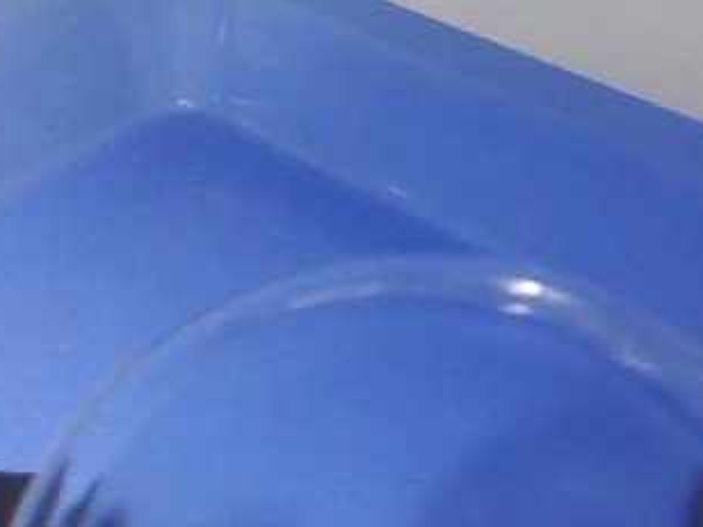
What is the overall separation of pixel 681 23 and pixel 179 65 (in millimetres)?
164

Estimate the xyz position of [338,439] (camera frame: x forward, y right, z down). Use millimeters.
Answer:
(168, -2, 26)

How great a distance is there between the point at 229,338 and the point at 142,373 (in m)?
0.016

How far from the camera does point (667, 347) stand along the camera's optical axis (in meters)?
0.199

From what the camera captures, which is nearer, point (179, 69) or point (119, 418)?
point (119, 418)

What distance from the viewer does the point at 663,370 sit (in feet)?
0.638

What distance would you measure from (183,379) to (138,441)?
0.025 m

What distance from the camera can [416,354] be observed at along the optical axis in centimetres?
17.2

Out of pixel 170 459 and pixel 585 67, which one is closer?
pixel 170 459

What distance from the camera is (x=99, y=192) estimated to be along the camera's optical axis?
0.820 feet

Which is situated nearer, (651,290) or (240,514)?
(240,514)

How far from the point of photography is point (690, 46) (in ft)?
1.074

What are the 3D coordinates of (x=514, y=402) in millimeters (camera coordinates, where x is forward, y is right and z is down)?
(138, 20, 17)

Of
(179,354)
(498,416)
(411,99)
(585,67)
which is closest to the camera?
(498,416)

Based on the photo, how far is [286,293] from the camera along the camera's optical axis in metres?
0.212

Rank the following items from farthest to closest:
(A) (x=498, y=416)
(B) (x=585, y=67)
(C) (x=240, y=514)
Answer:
(B) (x=585, y=67) > (C) (x=240, y=514) > (A) (x=498, y=416)

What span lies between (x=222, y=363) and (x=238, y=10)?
9.5 centimetres

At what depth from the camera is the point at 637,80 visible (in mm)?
312

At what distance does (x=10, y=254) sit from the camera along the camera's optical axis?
0.775 feet

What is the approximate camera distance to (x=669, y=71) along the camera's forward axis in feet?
1.034

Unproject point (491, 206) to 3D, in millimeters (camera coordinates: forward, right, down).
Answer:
(235, 29, -12)

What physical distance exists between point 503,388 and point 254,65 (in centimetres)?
13.8
